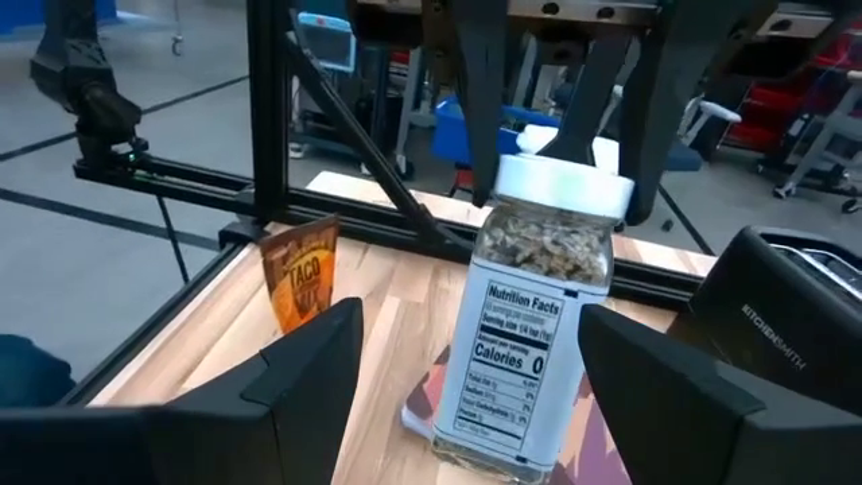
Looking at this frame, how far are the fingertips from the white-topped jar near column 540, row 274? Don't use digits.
Three centimetres.
